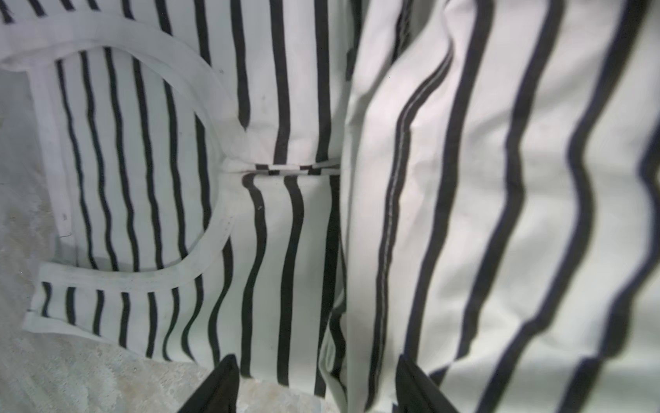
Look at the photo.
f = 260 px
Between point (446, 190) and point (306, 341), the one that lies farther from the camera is point (306, 341).
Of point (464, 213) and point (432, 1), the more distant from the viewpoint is point (464, 213).
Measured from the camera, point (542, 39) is 8.4 centimeters away.
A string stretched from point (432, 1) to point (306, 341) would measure 13.4 centimeters.
